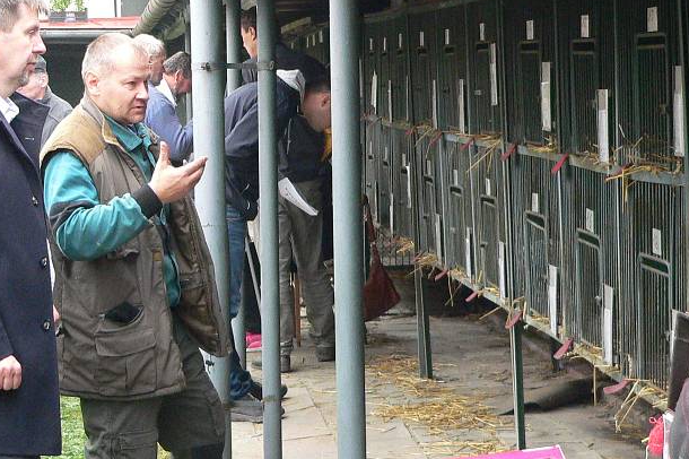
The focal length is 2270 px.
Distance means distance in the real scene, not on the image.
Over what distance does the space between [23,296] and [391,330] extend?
34.3 ft

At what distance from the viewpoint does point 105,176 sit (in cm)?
741

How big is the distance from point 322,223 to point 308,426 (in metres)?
2.95

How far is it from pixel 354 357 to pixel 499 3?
3.48 m

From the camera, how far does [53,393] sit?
22.2 feet

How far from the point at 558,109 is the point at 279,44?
4.13m

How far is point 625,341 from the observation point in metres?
8.39

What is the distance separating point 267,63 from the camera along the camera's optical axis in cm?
1003

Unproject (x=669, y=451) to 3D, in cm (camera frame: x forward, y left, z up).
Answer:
(299, -43, -29)

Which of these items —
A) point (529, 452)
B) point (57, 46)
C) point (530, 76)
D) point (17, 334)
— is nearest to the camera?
point (529, 452)

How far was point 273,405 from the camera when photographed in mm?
10300

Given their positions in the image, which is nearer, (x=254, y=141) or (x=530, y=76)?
(x=530, y=76)

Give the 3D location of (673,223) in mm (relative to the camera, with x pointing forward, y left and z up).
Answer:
(7443, -1080, 20)

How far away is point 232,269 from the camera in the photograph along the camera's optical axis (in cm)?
1243

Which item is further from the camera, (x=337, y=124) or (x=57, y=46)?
(x=57, y=46)

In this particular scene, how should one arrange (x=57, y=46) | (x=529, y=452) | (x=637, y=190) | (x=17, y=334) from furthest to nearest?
(x=57, y=46)
(x=637, y=190)
(x=17, y=334)
(x=529, y=452)

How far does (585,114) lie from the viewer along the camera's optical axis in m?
8.82

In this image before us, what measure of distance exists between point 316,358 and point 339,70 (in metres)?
8.55

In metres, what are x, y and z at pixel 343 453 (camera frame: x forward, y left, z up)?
(7.39, 0.00, -0.73)

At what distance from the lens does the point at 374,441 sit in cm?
1176

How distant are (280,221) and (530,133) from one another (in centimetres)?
477

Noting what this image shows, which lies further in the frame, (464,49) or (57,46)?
(57,46)

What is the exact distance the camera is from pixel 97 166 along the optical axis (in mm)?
7398
